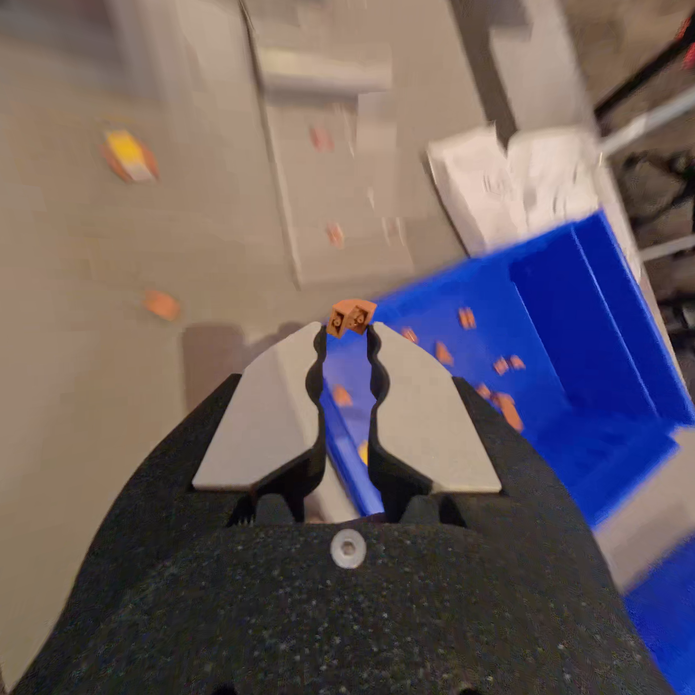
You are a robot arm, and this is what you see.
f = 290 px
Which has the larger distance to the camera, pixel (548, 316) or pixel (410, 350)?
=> From the camera's viewpoint, the farther of pixel (548, 316) and pixel (410, 350) is pixel (548, 316).
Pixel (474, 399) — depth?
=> Pixel (474, 399) is at a depth of 0.087 m.
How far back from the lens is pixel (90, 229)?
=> From where the picture was taken, pixel (90, 229) is about 0.237 m away.
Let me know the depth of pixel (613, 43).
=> The depth of pixel (613, 43) is 1.785 m.
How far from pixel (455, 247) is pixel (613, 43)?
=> Measured in 3D, the distance from pixel (613, 43) to pixel (455, 247) is 2.726 m.
